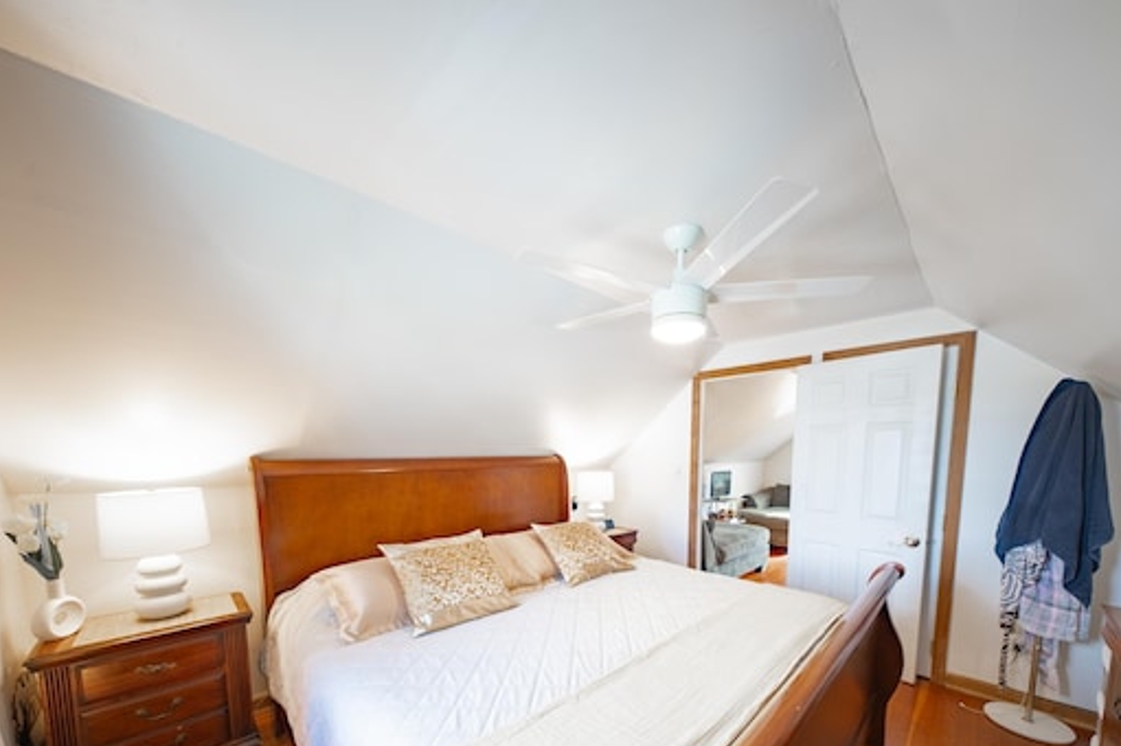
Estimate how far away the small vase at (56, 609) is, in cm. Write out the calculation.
Edges: (60, 578), (60, 640)
Real size ≈ 24.2 cm
Size in the image = 640 - 578 = 62 px
Focal length ≈ 440 px
Distance = focal length · real size / size in the image = 440 · 24.2 / 62 = 171.7 cm
